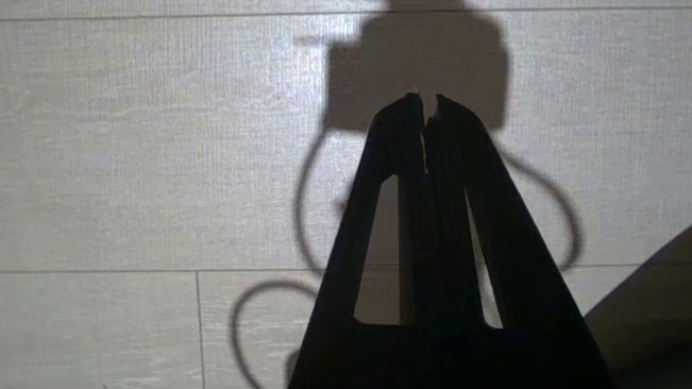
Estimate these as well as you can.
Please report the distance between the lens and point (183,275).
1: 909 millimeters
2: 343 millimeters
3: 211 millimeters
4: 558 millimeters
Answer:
4
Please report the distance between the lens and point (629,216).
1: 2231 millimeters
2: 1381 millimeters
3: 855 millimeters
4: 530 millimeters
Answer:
4
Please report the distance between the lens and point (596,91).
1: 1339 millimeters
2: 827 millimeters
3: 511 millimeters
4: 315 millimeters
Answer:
3
